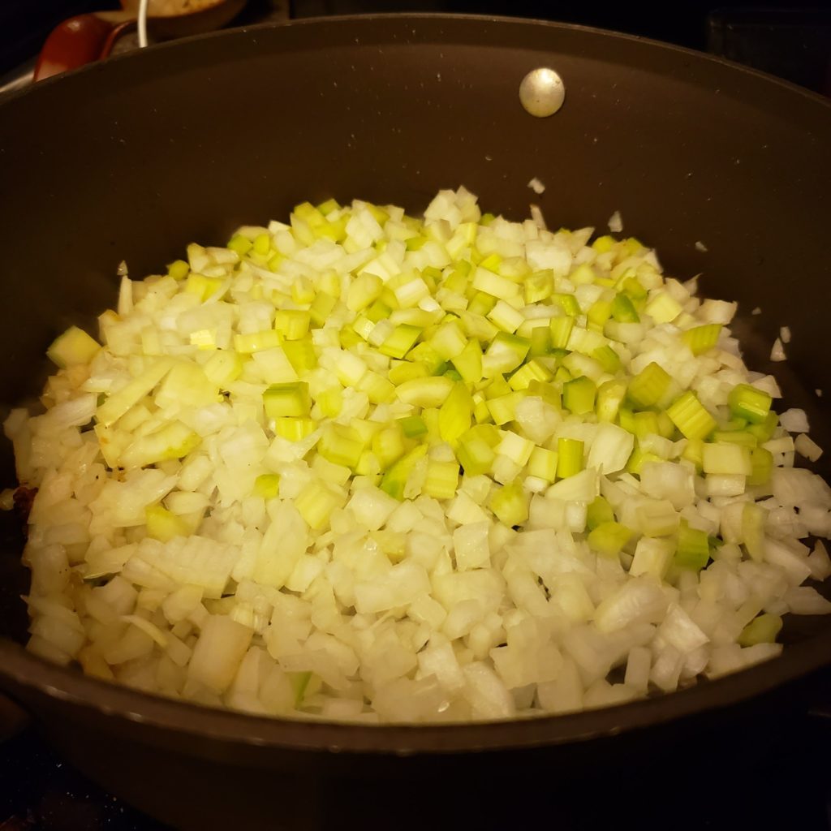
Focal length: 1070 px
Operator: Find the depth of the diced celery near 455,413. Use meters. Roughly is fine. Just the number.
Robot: 0.32
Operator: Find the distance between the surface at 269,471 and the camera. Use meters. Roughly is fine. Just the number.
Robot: 0.32
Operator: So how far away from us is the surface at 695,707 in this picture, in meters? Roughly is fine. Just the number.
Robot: 0.22
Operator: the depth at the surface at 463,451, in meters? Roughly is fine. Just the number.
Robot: 0.31
